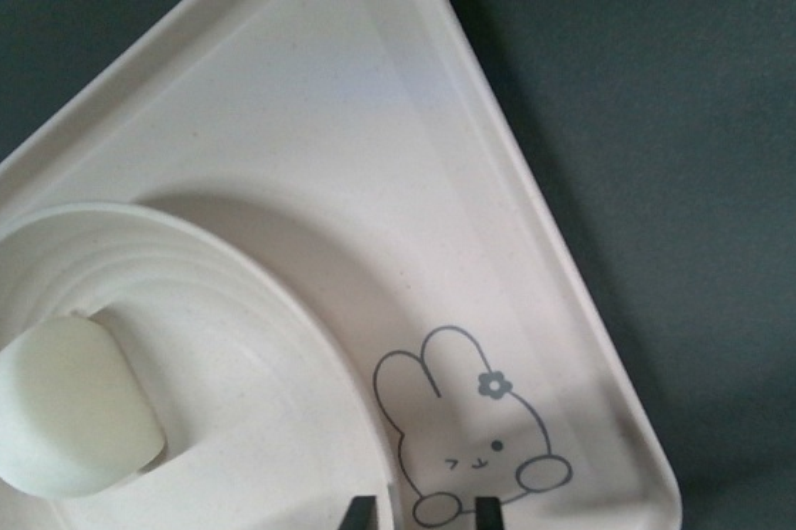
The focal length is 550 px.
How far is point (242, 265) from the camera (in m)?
0.184
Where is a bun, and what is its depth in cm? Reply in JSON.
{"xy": [68, 407], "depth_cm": 18.5}
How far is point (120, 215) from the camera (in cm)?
18.2
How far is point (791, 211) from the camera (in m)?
0.144
